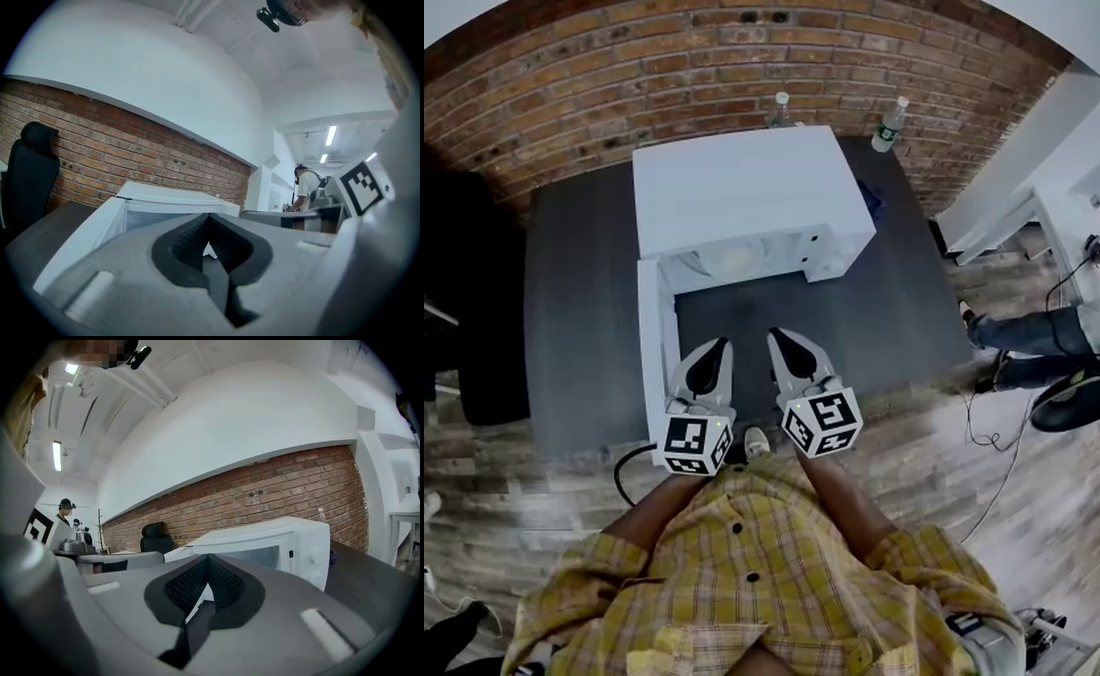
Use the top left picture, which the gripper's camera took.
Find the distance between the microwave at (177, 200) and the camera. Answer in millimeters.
309 mm

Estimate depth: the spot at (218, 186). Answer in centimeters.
105.7 cm

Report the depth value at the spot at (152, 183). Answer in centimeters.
65.8 cm

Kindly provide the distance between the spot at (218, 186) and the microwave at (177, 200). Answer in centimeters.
78.2 cm

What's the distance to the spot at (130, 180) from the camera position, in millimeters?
567 mm

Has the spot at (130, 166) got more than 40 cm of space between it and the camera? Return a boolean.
true

